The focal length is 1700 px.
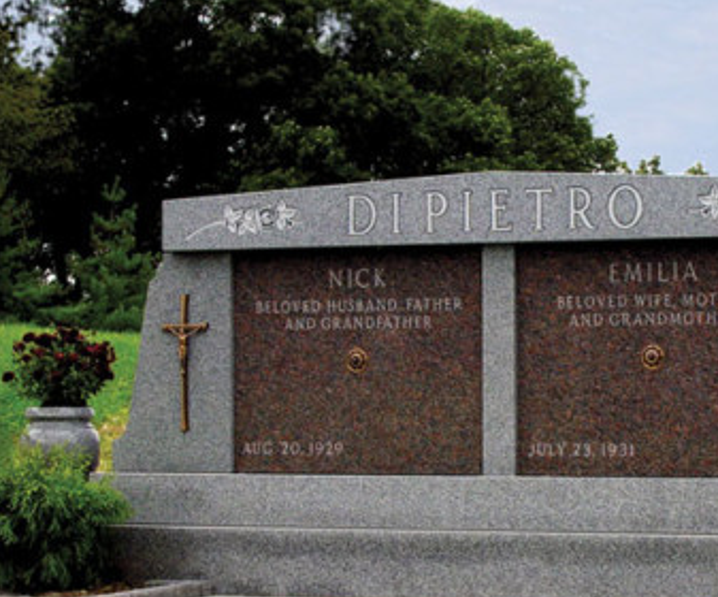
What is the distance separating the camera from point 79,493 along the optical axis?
9125 millimetres

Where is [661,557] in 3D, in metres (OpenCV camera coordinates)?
(1.61, 1.38, 8.95)

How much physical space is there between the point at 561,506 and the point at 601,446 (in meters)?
0.41

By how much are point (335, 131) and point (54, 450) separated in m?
24.2

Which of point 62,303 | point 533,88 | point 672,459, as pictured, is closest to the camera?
point 672,459

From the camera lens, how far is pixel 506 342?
9.69 meters

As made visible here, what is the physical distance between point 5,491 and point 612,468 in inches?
129

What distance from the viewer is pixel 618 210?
935 cm

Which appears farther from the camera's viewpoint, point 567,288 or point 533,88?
point 533,88

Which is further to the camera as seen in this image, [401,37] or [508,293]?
[401,37]

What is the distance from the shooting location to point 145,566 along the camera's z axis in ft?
33.4

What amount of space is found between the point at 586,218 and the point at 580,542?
5.90 ft

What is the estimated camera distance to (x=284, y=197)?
33.6 feet

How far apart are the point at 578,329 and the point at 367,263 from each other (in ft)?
4.52

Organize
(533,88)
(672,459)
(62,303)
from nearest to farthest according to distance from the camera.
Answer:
(672,459) < (62,303) < (533,88)

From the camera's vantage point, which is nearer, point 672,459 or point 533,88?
point 672,459

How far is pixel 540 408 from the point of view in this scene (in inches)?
378

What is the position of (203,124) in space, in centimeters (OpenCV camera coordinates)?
(-316, -354, 3564)

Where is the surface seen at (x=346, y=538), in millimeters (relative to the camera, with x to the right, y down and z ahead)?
(-74, 1363, 9669)

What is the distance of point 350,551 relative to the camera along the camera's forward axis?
9.66 m

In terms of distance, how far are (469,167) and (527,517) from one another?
25.8 m

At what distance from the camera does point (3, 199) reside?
33.9m

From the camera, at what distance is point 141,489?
34.0 feet
